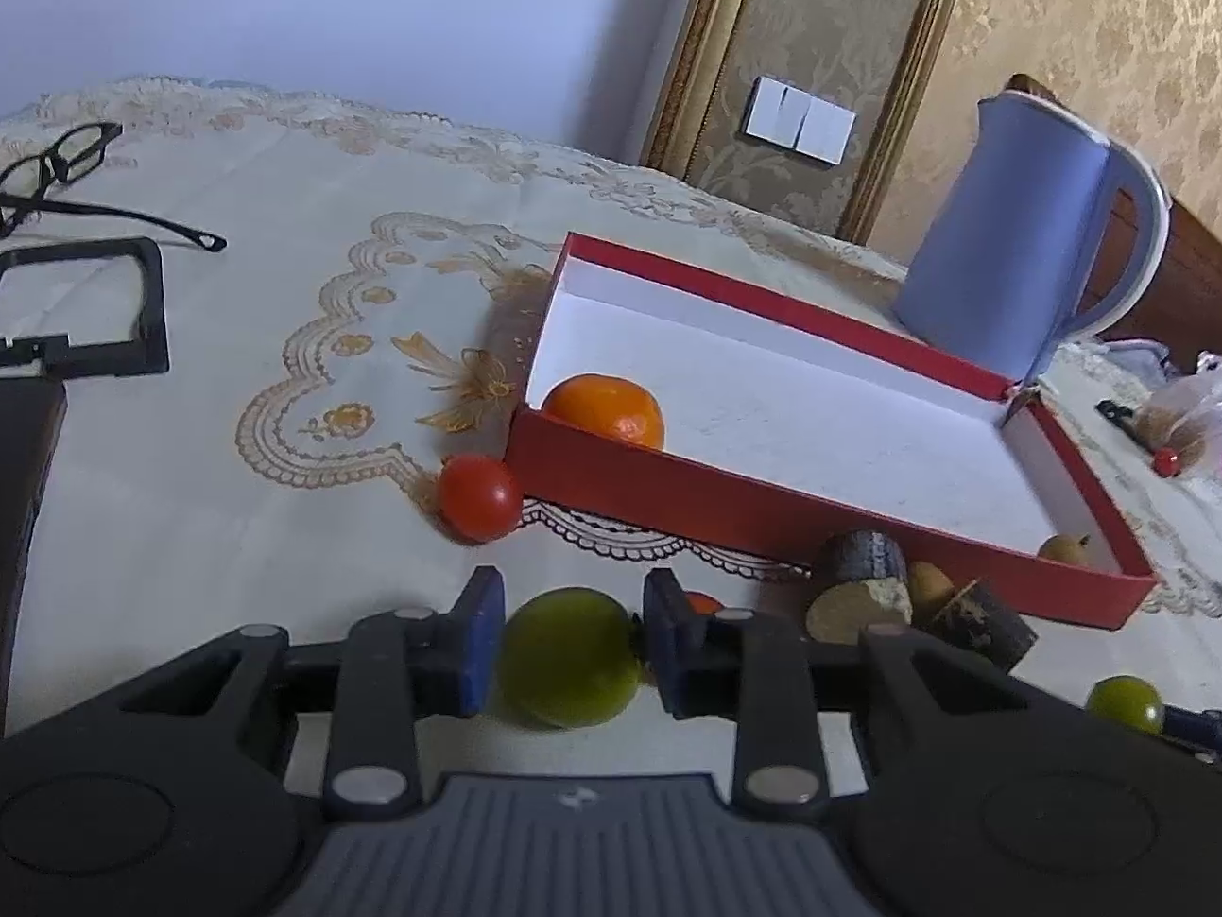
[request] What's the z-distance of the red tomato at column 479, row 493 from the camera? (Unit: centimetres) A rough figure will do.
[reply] 21 centimetres.
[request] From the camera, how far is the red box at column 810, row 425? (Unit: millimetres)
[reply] 345 millimetres.
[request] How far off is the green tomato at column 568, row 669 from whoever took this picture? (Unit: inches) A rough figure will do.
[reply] 6 inches.
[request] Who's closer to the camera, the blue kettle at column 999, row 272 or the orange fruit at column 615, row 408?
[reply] The orange fruit.
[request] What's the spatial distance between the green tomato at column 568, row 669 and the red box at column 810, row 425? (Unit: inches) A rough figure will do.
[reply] 10 inches.
